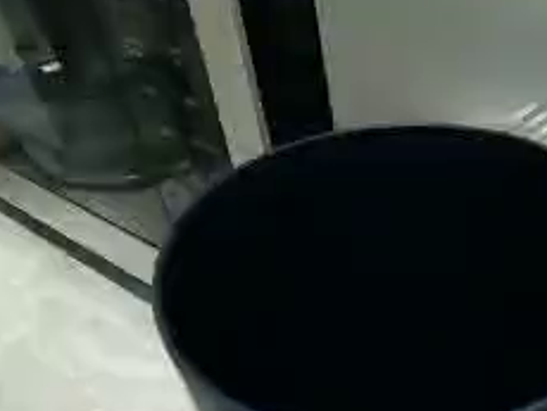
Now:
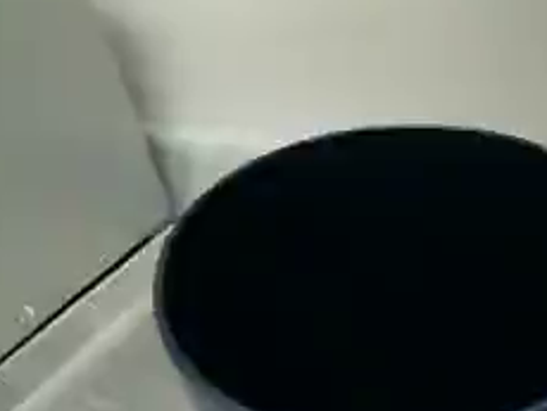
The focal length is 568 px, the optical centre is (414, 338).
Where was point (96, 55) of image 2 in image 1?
out of view
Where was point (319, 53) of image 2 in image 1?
out of view
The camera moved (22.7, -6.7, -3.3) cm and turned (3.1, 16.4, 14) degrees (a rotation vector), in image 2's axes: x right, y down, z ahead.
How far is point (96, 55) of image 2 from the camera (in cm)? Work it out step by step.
Match in image 1: out of view, so can't triangulate
Depth by eye ≈ 43.1 cm
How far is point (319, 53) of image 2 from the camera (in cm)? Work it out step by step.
Match in image 1: out of view, so can't triangulate
Depth by eye ≈ 47.0 cm
